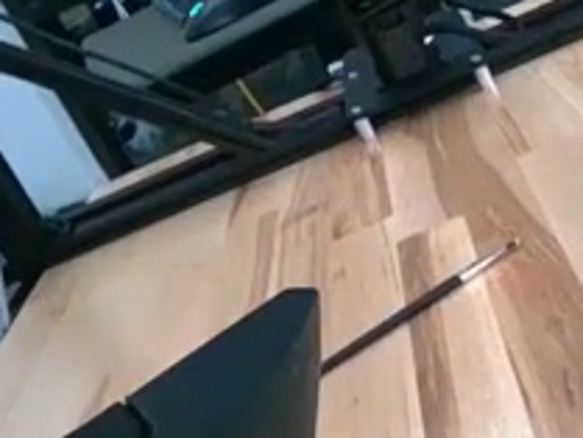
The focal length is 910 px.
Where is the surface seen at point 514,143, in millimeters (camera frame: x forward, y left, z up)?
(600, -152, 51)

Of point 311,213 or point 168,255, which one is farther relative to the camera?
point 168,255

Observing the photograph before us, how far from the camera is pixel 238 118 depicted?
2.617 ft

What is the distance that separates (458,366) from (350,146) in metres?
0.35

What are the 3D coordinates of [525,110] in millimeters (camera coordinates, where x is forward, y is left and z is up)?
(640, -170, 79)

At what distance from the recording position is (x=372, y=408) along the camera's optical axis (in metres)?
0.42

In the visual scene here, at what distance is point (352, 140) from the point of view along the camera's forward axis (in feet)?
2.44

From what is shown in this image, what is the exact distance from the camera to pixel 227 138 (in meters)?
0.79

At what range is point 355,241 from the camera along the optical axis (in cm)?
58.6

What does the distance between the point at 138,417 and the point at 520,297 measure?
1.272 ft

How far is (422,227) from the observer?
0.56 m

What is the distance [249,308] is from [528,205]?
0.18 meters

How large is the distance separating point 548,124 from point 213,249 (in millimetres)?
258

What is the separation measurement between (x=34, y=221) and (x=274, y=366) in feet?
2.44

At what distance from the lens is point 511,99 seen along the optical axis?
668 millimetres

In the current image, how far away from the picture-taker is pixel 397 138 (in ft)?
2.31

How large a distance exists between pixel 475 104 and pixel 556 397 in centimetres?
36.8

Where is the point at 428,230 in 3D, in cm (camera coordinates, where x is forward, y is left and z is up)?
(55.1, -8.5, -0.6)

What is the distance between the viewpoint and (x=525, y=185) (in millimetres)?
541
